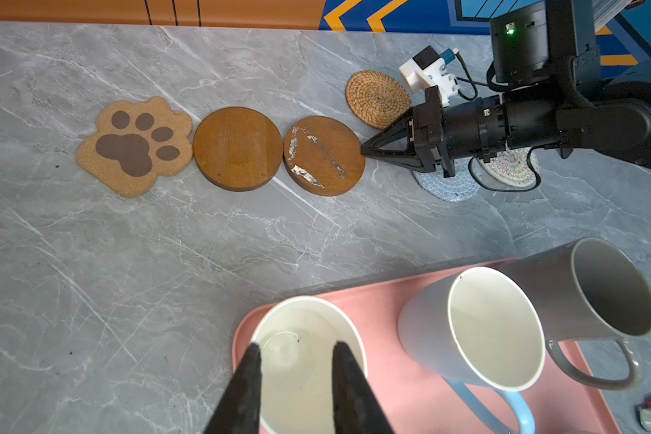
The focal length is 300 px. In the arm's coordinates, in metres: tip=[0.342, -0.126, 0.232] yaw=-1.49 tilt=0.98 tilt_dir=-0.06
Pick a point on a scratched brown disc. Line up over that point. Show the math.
Scratched brown disc: pixel (323, 155)
Spot straight below the gripper: (247, 366)
Gap right in the image ≈ 0.080 m
Gap up in the image ≈ 0.221 m
Image right, in the arm's axes = (cos(yaw), sin(yaw)) = (cos(-1.49), sin(-1.49)) = (0.081, -0.997)
Image up, in the arm's axes = (-sin(yaw), cos(yaw)) = (0.997, 0.081)
Move = gap right × image right + gap up × image up = 0.080 × (0.081, -0.997) + 0.221 × (0.997, 0.081) = (0.227, -0.062) m
Target = tip + move = (0.342, -0.126) + (0.227, -0.062) = (0.569, -0.188) m
Distance to move = √(0.227² + (-0.062)²) = 0.235 m
Lined up already (within 0.02 m)? 0.235 ≥ 0.02, so no
